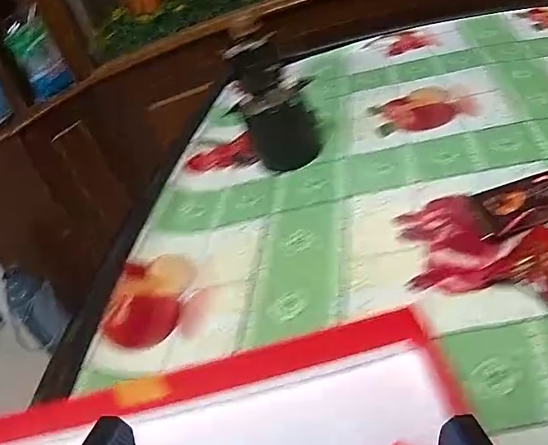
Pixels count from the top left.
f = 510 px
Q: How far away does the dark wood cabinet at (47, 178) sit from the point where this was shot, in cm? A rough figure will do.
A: 138cm.
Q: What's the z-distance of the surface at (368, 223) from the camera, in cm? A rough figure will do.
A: 33cm.
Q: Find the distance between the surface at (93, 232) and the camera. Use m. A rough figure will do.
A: 1.51m.
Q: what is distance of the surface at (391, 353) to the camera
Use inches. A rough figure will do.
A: 9in.
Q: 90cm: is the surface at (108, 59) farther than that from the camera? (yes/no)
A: Yes.
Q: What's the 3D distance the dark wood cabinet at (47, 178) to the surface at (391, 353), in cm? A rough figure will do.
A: 137cm.
